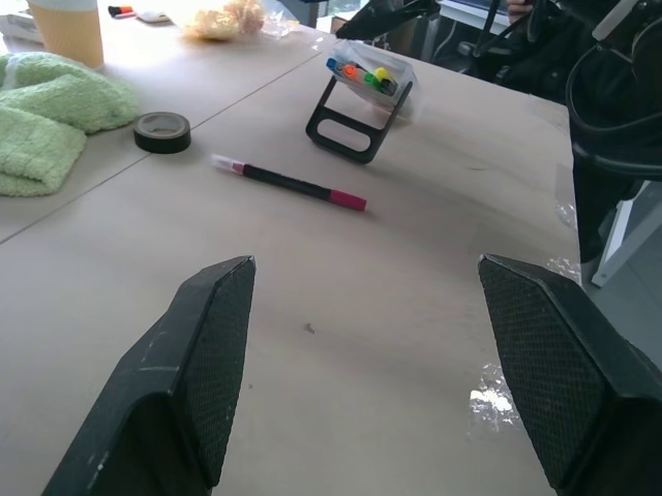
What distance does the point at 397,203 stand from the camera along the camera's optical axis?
0.367 meters

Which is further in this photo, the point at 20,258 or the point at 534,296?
the point at 20,258

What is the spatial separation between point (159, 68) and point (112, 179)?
234 mm

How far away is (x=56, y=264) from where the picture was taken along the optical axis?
0.839 feet

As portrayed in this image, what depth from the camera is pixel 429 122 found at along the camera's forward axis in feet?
1.642

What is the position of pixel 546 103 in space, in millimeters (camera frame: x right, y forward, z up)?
(332, 625, 225)

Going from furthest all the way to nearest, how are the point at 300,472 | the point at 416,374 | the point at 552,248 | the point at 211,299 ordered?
the point at 552,248 → the point at 416,374 → the point at 300,472 → the point at 211,299

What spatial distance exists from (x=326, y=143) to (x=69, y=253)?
243 millimetres

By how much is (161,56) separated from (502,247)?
1.544 feet

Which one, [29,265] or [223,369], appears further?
[29,265]

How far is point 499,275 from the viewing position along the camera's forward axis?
0.095m

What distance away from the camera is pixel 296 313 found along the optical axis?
0.845 ft

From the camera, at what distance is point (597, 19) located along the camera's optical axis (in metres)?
0.323

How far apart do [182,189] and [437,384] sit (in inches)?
9.54

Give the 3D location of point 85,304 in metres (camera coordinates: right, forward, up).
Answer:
(-0.144, 0.237, -0.032)

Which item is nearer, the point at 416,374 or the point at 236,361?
the point at 236,361

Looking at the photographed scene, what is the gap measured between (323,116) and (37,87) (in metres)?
0.245

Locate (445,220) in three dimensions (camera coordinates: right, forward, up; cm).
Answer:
(10.0, 35.9, 2.5)

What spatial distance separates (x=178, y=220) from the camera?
304 millimetres

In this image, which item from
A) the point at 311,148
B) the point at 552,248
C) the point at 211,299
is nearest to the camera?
the point at 211,299

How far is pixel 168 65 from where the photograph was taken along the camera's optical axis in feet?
1.645

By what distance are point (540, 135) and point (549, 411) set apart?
542mm

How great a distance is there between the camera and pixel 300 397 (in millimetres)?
217
